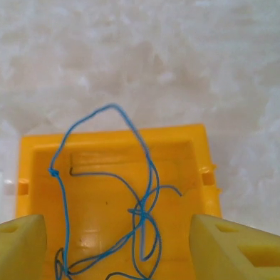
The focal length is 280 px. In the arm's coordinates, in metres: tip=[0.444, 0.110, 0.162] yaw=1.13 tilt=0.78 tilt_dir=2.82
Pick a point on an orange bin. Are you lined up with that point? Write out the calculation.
Orange bin: pixel (173, 132)
Where the gripper would land, going straight down: (138, 221)
Offset right in the picture: about 0.026 m
Offset up in the picture: about 0.054 m
Picture right, in the arm's axes = (cos(yaw), sin(yaw)) = (cos(1.13), sin(1.13)) = (0.427, 0.904)
Picture up, in the arm's axes = (-sin(yaw), cos(yaw)) = (-0.904, 0.427)
Move = offset right * picture right + offset up * picture up = 0.026 * (0.427, 0.904) + 0.054 * (-0.904, 0.427) = (-0.038, 0.047) m
Target = tip + move = (0.444, 0.110) + (-0.038, 0.047) = (0.406, 0.157) m
Length of the move = sqrt((-0.038)^2 + 0.047^2) = 0.060 m
Lined up (within 0.02 m)? 0.060 >= 0.02, so no
